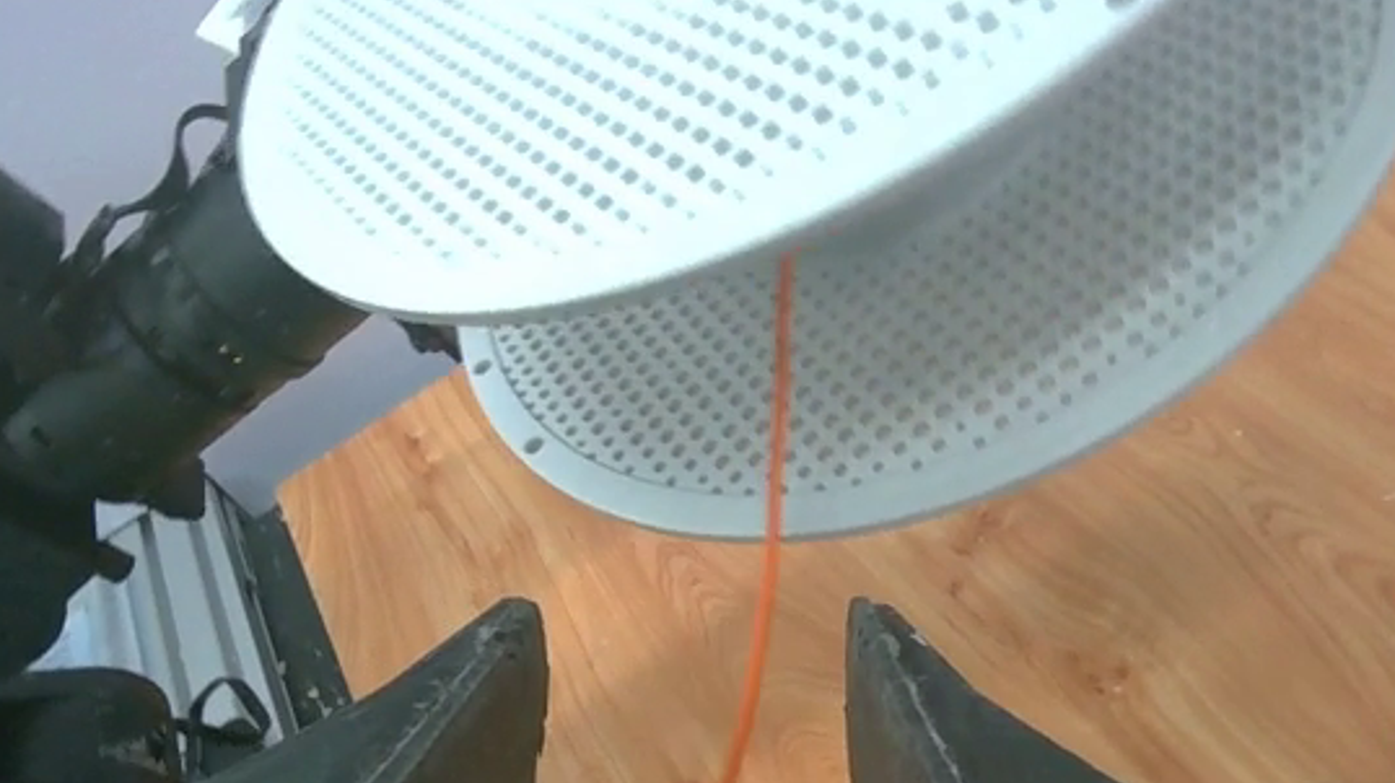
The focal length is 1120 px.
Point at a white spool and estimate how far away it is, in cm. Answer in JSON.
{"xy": [1025, 92], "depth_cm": 11.4}
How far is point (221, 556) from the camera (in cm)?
64.8
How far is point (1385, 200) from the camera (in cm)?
53.2
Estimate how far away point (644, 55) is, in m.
0.150
